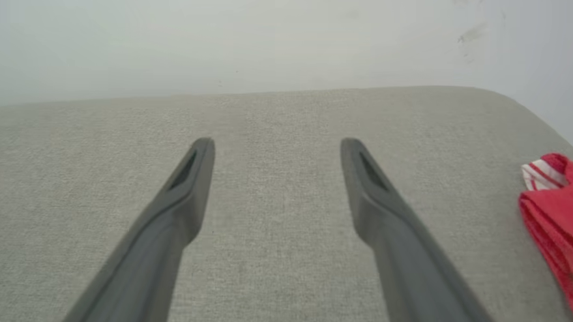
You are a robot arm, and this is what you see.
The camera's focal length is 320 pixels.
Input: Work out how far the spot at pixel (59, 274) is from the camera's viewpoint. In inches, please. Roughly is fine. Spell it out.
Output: nine inches
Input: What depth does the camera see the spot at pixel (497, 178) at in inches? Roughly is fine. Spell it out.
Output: twelve inches
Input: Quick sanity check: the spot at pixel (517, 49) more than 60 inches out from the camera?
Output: nope
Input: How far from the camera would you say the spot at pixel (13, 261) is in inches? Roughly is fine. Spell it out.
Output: ten inches
